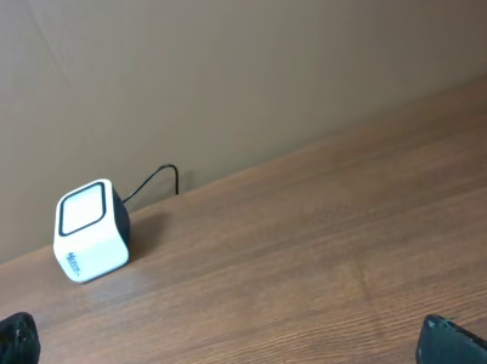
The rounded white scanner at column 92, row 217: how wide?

Roughly 10.4 cm.

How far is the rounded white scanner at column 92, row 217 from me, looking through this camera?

Looks like 52.0 cm.

